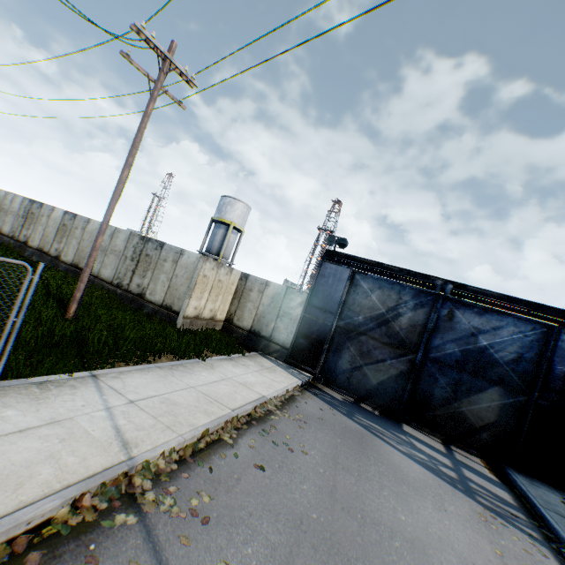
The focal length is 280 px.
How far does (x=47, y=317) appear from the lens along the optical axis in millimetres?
8203

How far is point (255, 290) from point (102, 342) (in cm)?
846

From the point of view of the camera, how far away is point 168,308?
515 inches

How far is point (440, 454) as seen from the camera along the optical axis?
31.7 ft

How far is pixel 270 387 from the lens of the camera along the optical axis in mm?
9617

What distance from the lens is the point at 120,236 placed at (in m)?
15.1

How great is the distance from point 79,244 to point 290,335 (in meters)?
13.2

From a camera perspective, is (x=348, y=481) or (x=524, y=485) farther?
(x=524, y=485)

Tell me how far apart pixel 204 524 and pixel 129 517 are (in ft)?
3.17

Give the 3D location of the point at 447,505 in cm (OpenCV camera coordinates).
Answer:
(380, 514, 652)

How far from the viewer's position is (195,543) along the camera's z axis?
3.53 m

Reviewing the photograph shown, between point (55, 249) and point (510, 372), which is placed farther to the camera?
point (55, 249)

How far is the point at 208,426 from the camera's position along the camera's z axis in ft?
19.3

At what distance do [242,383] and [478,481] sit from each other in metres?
7.73

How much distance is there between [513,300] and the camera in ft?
37.4

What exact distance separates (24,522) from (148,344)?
6.66m

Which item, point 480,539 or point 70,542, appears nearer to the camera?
point 70,542

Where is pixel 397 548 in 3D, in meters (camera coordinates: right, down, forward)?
(1.89, 4.38, 4.64)

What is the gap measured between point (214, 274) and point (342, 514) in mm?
10757

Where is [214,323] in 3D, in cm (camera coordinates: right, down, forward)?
(-360, 216, 1488)

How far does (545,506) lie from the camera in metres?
7.90

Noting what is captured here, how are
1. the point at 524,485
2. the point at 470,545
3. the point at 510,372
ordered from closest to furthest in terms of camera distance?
the point at 470,545 → the point at 524,485 → the point at 510,372

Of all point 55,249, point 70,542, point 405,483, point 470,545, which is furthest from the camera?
point 55,249
